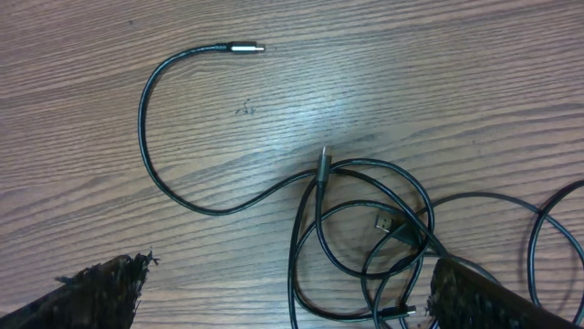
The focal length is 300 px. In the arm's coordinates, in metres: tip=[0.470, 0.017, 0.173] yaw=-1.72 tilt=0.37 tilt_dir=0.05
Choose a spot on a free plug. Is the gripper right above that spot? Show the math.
Free plug: at (247, 47)
Going straight down, the gripper lands at: (305, 189)
Offset right in the image ≈ -0.052 m
Offset up in the image ≈ 0.126 m
Image right, in the arm's axes = (cos(yaw), sin(yaw)) = (cos(-1.72), sin(-1.72)) = (-0.149, -0.989)
Image up, in the arm's axes = (-sin(yaw), cos(yaw)) = (0.989, -0.149)
Move = offset right * image right + offset up * image up = -0.052 * (-0.149, -0.989) + 0.126 * (0.989, -0.149) = (0.132, 0.033) m
Goal = tip + move = (0.470, 0.017) + (0.132, 0.033) = (0.602, 0.050) m
Length of the move = sqrt(0.132^2 + 0.033^2) = 0.136 m
Lined up (within 0.02 m)? 0.136 >= 0.02, so no
